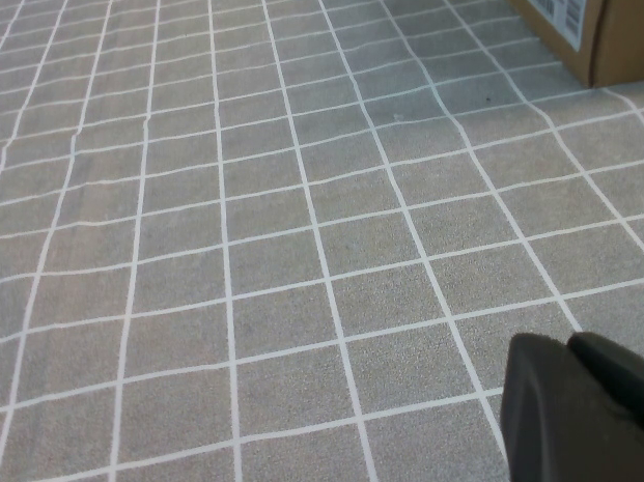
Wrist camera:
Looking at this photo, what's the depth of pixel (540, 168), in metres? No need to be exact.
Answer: Approximately 0.34 m.
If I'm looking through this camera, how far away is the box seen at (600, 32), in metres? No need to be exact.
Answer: Around 0.37 m.
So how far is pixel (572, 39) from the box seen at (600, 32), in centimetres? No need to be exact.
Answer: Estimated: 2 cm.
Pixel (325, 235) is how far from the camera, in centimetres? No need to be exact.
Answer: It's 33 cm away.
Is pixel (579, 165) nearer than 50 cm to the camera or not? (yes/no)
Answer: yes
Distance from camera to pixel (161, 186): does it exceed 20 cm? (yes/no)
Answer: yes
